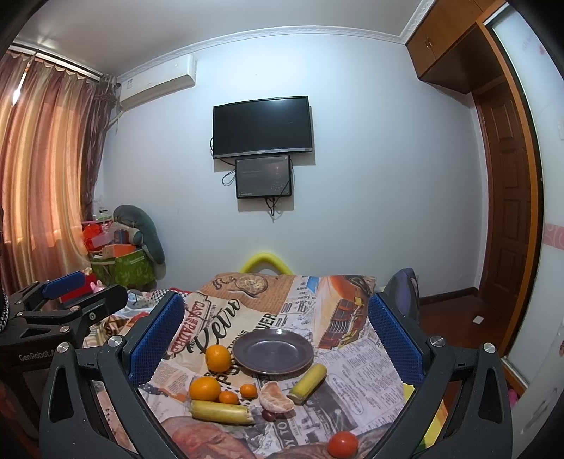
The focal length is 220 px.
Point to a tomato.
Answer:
(343,443)

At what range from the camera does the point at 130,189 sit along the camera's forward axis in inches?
65.97

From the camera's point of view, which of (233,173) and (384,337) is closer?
(384,337)

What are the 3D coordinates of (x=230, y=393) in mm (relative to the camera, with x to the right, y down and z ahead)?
(-84, 293, 316)

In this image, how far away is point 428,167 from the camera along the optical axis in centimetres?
139.1

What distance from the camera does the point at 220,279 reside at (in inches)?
33.50

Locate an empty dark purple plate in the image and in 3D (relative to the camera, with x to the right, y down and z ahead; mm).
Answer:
[273,351], at (-7, 292, 490)

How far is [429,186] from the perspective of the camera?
1414 millimetres

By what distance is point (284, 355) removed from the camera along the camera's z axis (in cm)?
47.1

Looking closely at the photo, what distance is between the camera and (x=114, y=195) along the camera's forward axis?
1.704 m

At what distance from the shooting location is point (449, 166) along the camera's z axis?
4.461ft

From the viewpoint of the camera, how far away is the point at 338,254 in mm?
1577

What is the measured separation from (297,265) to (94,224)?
183.4 centimetres

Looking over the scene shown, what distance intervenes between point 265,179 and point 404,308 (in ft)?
4.376

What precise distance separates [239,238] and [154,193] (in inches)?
34.04

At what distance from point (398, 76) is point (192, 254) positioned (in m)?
2.349

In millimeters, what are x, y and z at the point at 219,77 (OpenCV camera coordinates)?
(-473, -1315, 1454)

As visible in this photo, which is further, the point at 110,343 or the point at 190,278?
the point at 190,278

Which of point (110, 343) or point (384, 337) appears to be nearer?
point (110, 343)
